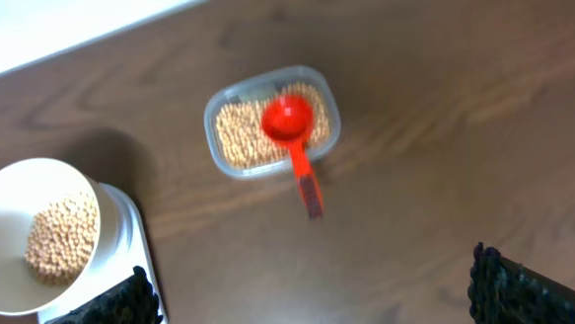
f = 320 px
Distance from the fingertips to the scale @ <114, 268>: 397 mm.
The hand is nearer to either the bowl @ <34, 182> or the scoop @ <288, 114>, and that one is the scoop.
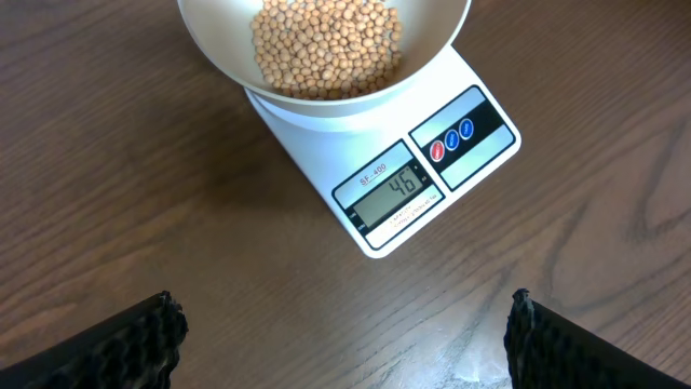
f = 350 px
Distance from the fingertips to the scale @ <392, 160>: 178 mm.
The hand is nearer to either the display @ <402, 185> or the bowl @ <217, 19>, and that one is the display.
